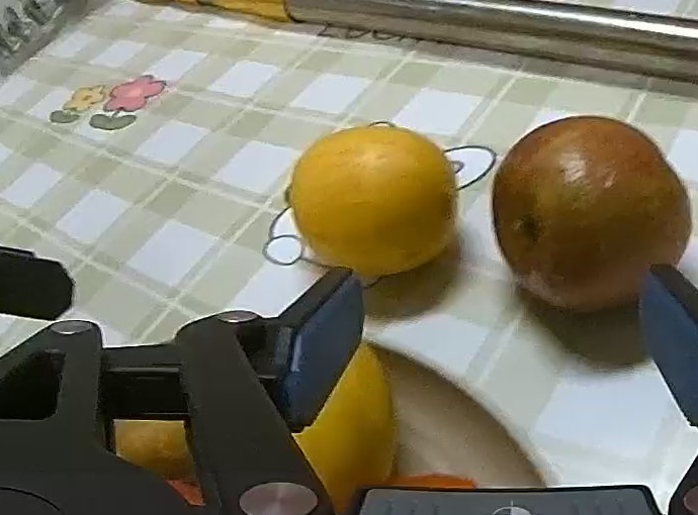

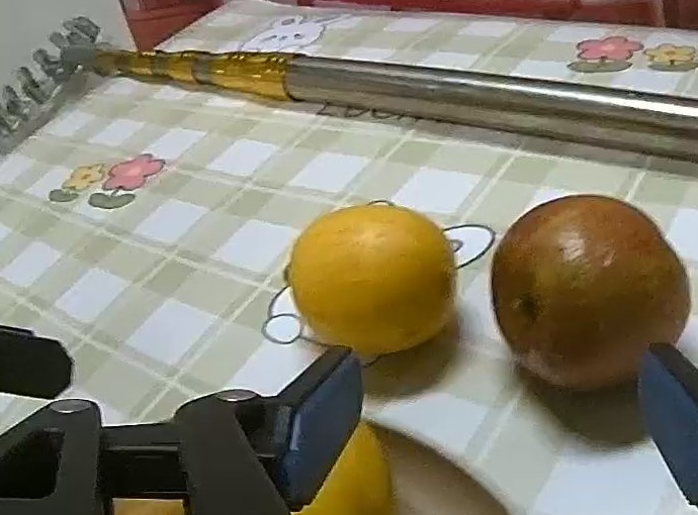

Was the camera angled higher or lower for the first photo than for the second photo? lower
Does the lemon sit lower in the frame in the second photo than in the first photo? yes
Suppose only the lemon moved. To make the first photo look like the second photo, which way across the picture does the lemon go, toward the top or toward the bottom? toward the bottom
